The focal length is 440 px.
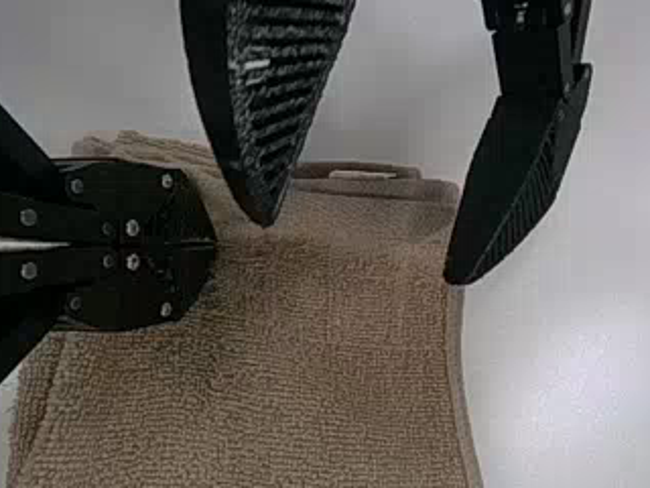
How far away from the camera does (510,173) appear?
0.537 feet

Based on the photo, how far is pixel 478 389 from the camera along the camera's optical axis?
0.227 m

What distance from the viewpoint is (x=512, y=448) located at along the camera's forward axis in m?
0.226

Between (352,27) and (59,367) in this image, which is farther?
(352,27)

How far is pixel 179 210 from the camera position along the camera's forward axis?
0.591 ft

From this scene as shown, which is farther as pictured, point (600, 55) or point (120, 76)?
point (600, 55)

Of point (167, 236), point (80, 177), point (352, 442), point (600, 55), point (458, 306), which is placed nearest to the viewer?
point (80, 177)

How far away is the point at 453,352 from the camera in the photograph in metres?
0.223

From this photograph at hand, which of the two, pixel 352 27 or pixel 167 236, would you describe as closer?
pixel 167 236

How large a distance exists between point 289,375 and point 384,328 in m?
0.051

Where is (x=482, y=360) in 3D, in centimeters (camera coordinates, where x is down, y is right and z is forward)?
(6.3, 8.5, 23.1)

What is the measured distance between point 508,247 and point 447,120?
116 millimetres

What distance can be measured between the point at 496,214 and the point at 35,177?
0.488ft

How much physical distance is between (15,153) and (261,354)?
0.124 m

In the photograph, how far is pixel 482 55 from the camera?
27.1 centimetres

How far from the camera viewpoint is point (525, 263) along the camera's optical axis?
9.85 inches

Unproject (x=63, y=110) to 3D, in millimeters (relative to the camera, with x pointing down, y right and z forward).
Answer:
(-58, -113, 200)

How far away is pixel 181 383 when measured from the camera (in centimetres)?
19.3

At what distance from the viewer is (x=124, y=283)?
0.150m

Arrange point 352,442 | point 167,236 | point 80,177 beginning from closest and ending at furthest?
point 80,177 → point 167,236 → point 352,442

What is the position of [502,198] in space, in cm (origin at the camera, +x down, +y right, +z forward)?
(-1.7, 6.8, 16.2)

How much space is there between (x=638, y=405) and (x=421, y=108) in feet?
0.730

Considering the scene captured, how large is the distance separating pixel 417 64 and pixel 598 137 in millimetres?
139
